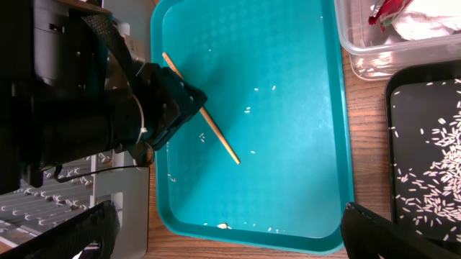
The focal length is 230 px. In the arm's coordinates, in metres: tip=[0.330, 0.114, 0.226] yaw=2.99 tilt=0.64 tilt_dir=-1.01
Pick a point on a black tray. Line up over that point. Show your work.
Black tray: at (425, 103)
Where the gripper would land: (307, 162)
Gap right in the picture ≈ 0.123 m
Gap up in the picture ≈ 0.070 m
Picture right, in the arm's axes = (cos(yaw), sin(yaw)) = (cos(2.99), sin(2.99)) = (-0.989, 0.151)
Picture up, in the arm's axes = (-sin(yaw), cos(yaw)) = (-0.151, -0.989)
Move = gap right * picture right + gap up * picture up = 0.123 * (-0.989, 0.151) + 0.070 * (-0.151, -0.989) = (-0.132, -0.051) m
Target = tip + move = (0.330, 0.114) + (-0.132, -0.051) = (0.198, 0.063) m
Distance to move = sqrt((-0.132)^2 + (-0.051)^2) = 0.142 m
Already lined up (within 0.02 m)? 0.142 >= 0.02, so no
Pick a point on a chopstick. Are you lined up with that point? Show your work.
Chopstick: at (210, 121)
Where the gripper would land: (307, 162)
Gap right in the picture ≈ -0.146 m
Gap up in the picture ≈ 0.057 m
Picture right, in the arm's axes = (cos(yaw), sin(yaw)) = (cos(2.99), sin(2.99)) = (-0.989, 0.151)
Picture up, in the arm's axes = (-sin(yaw), cos(yaw)) = (-0.151, -0.989)
Move = gap right * picture right + gap up * picture up = -0.146 * (-0.989, 0.151) + 0.057 * (-0.151, -0.989) = (0.136, -0.078) m
Target = tip + move = (0.330, 0.114) + (0.136, -0.078) = (0.466, 0.036) m
Distance to move = sqrt(0.136^2 + (-0.078)^2) = 0.157 m
Lined up (within 0.02 m)? 0.157 >= 0.02, so no
